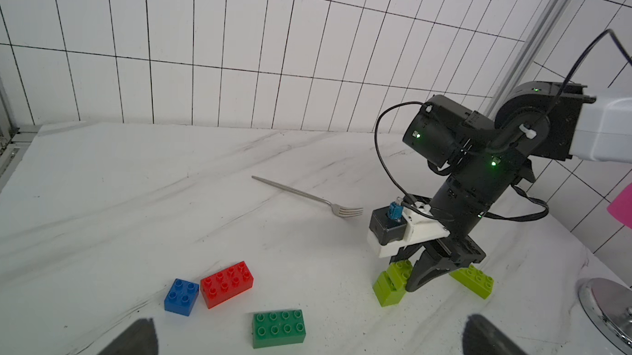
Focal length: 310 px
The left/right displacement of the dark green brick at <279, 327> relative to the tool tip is 2.8 centimeters to the left.
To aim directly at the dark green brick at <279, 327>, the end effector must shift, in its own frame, down.
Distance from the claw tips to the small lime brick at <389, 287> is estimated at 38.1 centimeters.
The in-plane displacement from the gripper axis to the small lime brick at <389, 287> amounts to 12.2 centimeters to the right and 26.4 centimeters down.
